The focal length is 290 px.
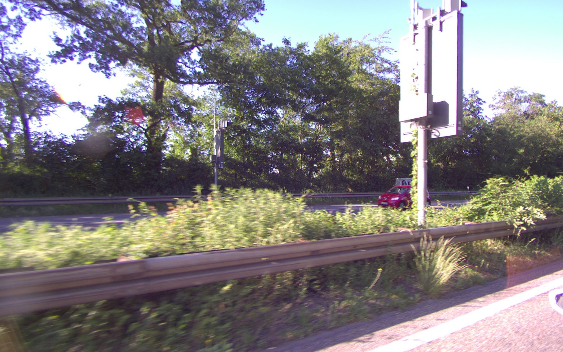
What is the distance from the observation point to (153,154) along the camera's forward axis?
18275 mm

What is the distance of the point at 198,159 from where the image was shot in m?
19.2

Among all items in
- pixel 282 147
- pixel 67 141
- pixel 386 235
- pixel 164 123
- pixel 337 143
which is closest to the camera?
pixel 386 235

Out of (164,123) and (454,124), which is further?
(164,123)

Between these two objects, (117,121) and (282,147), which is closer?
(117,121)

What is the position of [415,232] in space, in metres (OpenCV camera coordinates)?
(1.99, 0.79, 4.34)

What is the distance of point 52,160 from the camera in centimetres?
1574

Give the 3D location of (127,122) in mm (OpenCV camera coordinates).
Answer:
(-9524, -3263, 17578)

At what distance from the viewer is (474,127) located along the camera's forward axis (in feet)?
96.4

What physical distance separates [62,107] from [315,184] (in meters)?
17.8

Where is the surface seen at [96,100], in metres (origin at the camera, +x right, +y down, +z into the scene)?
(-10.38, -4.15, 16.01)

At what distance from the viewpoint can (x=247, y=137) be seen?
2080cm

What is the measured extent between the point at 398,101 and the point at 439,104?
0.77m

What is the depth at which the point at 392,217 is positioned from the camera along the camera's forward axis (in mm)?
5189

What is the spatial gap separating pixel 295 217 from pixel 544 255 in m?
5.42

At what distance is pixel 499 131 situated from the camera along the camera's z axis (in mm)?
34182

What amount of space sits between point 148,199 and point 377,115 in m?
18.3

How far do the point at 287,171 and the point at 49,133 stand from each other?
15548 mm

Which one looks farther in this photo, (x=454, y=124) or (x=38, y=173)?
(x=38, y=173)

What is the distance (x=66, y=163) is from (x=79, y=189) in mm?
1578

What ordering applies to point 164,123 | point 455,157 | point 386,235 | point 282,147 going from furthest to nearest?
point 455,157
point 282,147
point 164,123
point 386,235

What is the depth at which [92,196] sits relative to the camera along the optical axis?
13962 millimetres

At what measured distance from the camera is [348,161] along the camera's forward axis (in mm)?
31686
